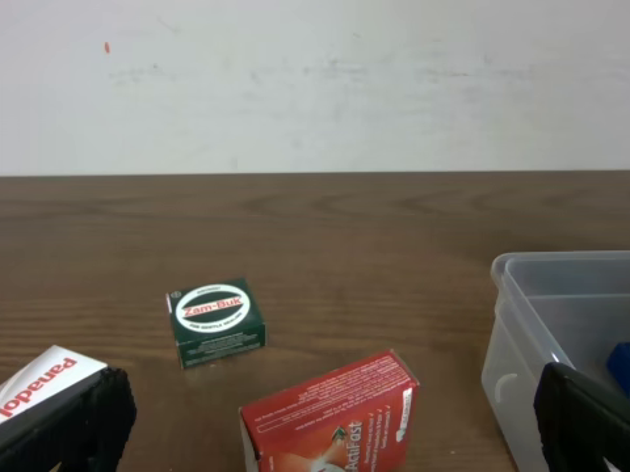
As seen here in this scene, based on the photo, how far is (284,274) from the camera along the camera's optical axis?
41.0cm

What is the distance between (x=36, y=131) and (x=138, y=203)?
18.7cm

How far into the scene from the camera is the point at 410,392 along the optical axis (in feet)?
0.69

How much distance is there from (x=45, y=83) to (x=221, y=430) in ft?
1.65

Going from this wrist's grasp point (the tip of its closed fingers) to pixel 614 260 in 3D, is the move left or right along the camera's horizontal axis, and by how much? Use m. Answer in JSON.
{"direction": "right", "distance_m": 0.195}

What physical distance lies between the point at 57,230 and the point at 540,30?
63.2cm

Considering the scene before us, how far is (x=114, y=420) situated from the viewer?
0.295 feet

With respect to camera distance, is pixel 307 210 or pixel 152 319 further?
pixel 307 210

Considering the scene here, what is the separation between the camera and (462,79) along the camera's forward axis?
1.844ft

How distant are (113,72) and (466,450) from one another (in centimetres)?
55.9

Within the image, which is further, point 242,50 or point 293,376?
point 242,50

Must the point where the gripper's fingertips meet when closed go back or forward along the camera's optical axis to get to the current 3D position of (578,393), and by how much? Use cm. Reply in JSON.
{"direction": "back", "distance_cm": 1.7}

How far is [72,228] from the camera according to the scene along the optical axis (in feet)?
1.56

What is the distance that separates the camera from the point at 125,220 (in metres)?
0.49

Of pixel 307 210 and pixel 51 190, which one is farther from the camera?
pixel 51 190

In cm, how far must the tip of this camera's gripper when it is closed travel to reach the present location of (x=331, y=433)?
11.6

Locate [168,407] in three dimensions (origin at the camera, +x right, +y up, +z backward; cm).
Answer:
(-9.7, -11.3, -28.2)

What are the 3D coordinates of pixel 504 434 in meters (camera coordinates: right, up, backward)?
(0.117, -0.123, -0.258)

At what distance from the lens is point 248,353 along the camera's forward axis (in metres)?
0.32

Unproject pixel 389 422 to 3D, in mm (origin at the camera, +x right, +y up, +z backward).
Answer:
(38, -95, -214)

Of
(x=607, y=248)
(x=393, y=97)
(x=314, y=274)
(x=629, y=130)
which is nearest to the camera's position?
(x=314, y=274)

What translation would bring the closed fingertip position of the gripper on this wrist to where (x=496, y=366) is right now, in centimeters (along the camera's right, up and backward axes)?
(10.9, -4.5, -15.9)

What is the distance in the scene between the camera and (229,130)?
1.910ft

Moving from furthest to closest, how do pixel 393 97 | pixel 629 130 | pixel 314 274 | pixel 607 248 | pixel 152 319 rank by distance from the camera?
pixel 629 130 > pixel 393 97 > pixel 607 248 > pixel 314 274 > pixel 152 319

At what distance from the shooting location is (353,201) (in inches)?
21.44

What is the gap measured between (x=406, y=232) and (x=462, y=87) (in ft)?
0.78

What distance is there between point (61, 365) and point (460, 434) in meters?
0.26
